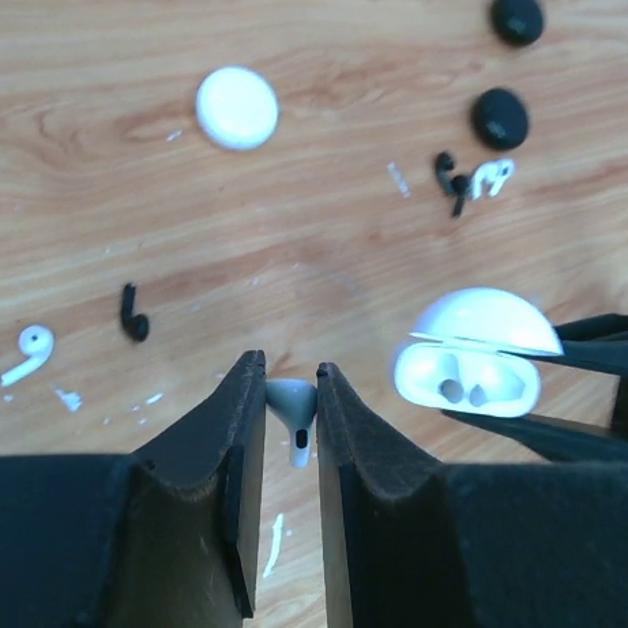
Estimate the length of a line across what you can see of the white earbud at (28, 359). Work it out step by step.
Physical size ≈ 2.8 cm
Endpoints: (20, 379), (43, 327)
Apparent size = √((43 - 20)² + (379 - 327)²) = 57 px
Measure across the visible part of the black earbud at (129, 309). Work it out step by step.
Physical size ≈ 3.0 cm
Endpoints: (122, 291), (142, 341)
Apparent size = √((142 - 122)² + (341 - 291)²) = 54 px
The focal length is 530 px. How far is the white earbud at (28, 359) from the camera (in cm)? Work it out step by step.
Depth = focal length · physical size / apparent size = 530 · 2.8 / 57 = 26.0 cm
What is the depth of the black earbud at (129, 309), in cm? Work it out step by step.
Depth = focal length · physical size / apparent size = 530 · 3.0 / 54 = 29.4 cm
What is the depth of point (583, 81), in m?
0.473
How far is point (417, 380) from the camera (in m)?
0.168
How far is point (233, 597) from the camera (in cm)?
7.4
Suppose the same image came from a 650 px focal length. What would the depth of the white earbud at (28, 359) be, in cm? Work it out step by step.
Depth = focal length · physical size / apparent size = 650 · 2.8 / 57 = 31.9 cm
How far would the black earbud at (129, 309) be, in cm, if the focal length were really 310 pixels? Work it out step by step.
Depth = focal length · physical size / apparent size = 310 · 3.0 / 54 = 17.2 cm
